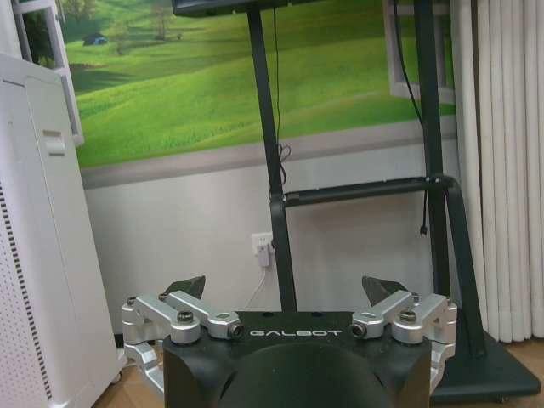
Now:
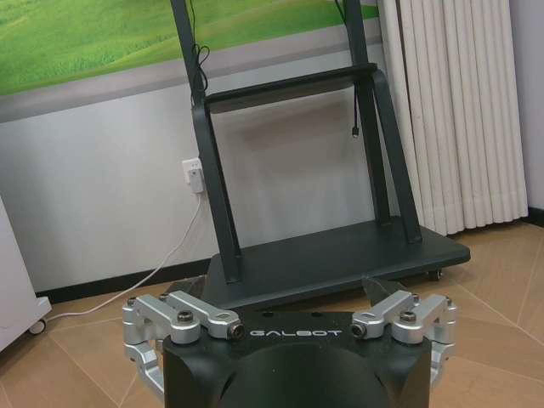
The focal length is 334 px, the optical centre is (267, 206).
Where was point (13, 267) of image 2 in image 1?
[103, 327]
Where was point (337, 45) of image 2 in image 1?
[410, 139]
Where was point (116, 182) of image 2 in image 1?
[190, 247]
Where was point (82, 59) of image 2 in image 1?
[172, 138]
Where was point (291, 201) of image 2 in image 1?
[351, 281]
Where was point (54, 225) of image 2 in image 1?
[133, 278]
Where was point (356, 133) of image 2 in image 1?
[424, 232]
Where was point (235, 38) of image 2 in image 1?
[313, 128]
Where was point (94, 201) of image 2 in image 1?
[170, 262]
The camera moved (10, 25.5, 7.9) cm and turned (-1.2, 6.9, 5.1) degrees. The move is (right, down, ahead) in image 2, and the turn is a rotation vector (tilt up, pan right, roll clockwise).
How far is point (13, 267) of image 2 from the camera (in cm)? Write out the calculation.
Same point in image 1: (103, 327)
Lens distortion: small
Corrected for the turn = (103, 327) rotated by (1.2, -6.9, -5.1) degrees = (64, 344)
Parallax in y = 344 − 267 = 77 px
Pixels from centre = 344 − 206 = 138 px
Depth = (focal length × move down − pixels from centre × move ahead) ÷ parallax = (334 × 25.5 − 138 × 7.9) ÷ 77 = (8517 − 1090.2) ÷ 77 = 7426.8 ÷ 77 = 96.5 cm
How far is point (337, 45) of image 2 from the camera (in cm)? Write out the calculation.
Same point in image 1: (410, 139)
Lens distortion: small
Corrected for the turn = (410, 139) rotated by (1.2, -6.9, -5.1) degrees = (359, 124)
Parallax in y = 124 − 45 = 79 px
Pixels from centre = 124 − 206 = -82 px
Depth = (focal length × move down − pixels from centre × move ahead) ÷ parallax = (334 × 25.5 − (-82) × 7.9) ÷ 79 = (8517 − (-647.8)) ÷ 79 = 9164.8 ÷ 79 = 116.0 cm
